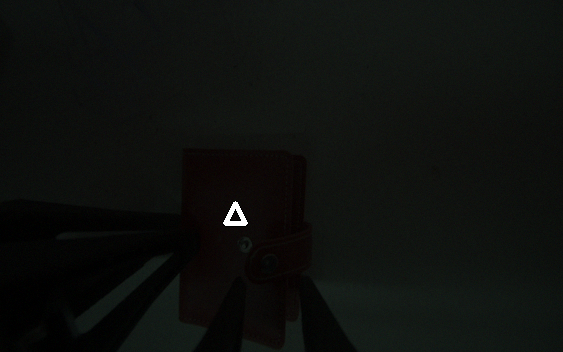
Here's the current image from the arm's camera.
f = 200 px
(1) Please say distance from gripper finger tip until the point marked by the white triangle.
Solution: About 0.043 m.
